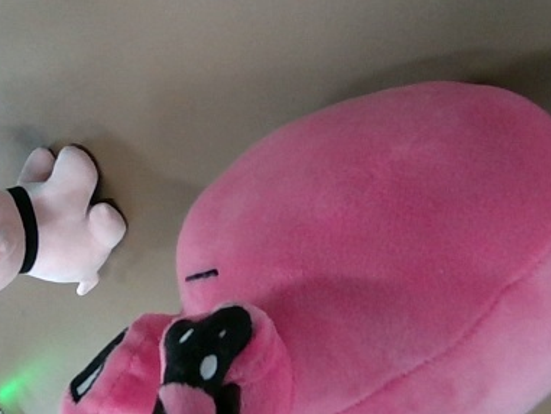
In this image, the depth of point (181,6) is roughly 34.9 cm.
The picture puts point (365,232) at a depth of 19.5 cm.
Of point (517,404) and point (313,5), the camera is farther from point (313,5).
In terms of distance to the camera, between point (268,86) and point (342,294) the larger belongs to point (268,86).
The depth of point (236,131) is 37.5 cm.
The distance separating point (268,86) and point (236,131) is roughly 4.4 cm.
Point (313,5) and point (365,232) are 16.0 cm apart.
